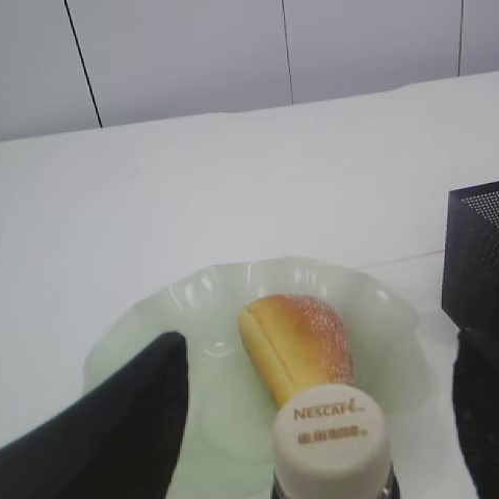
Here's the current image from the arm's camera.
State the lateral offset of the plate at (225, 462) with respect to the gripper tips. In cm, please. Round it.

left by 6

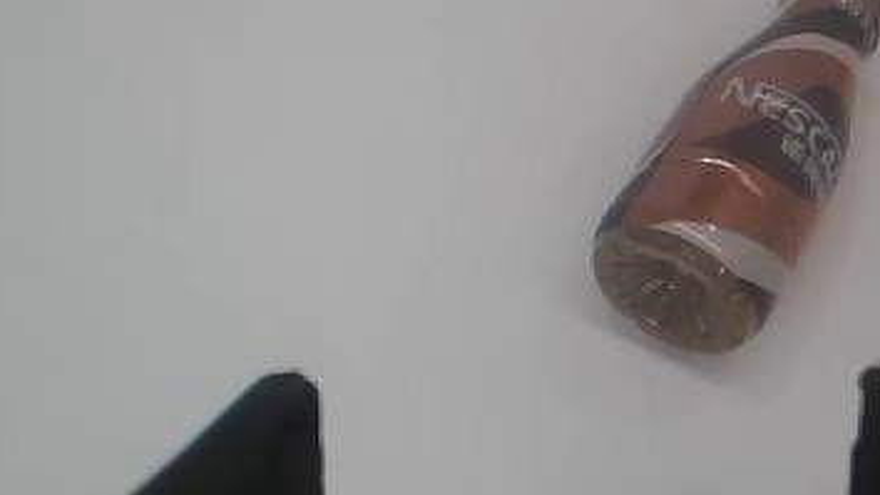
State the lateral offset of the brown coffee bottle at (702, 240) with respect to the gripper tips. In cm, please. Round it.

right by 4

